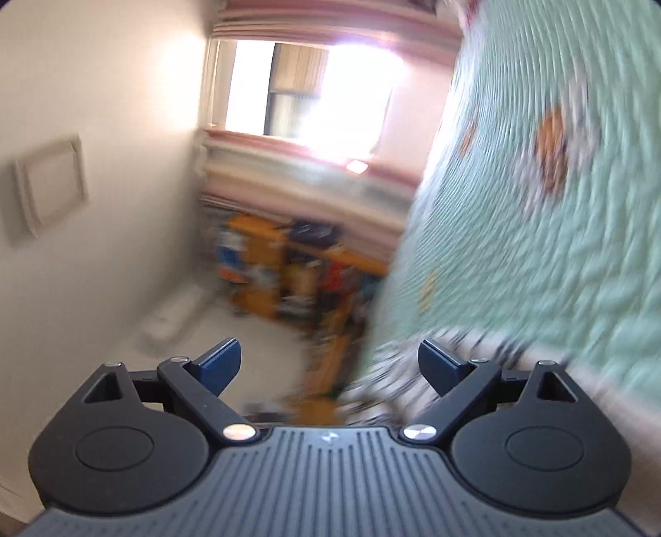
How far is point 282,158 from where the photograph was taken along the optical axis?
2.506m

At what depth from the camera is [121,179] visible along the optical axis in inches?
74.07

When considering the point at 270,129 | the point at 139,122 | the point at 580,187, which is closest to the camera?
the point at 580,187

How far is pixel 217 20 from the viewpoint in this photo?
1909mm

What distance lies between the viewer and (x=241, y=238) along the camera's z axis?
2.684 m

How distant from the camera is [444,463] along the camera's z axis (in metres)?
0.047

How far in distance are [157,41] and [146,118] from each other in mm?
627

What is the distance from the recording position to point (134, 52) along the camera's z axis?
1416mm

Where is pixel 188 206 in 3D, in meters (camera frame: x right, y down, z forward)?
(-1.458, -0.636, 2.876)

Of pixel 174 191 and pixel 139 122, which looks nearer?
pixel 139 122

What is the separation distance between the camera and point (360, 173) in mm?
2384

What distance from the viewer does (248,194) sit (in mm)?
2765

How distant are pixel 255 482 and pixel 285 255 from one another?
108.72 inches

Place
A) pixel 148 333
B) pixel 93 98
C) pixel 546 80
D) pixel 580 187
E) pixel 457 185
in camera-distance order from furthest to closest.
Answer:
pixel 148 333 → pixel 93 98 → pixel 457 185 → pixel 546 80 → pixel 580 187

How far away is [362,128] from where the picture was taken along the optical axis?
2355mm

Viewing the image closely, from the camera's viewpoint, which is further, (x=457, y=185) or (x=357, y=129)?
(x=357, y=129)

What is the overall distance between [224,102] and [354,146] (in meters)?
1.317

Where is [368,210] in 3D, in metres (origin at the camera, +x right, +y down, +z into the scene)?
(0.301, -0.466, 2.440)

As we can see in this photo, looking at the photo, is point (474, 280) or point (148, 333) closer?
point (474, 280)

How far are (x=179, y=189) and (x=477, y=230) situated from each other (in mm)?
2922

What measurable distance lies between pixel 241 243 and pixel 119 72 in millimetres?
1823

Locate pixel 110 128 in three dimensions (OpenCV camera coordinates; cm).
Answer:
(-152.8, -97.1, 156.5)

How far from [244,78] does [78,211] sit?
1.964 metres
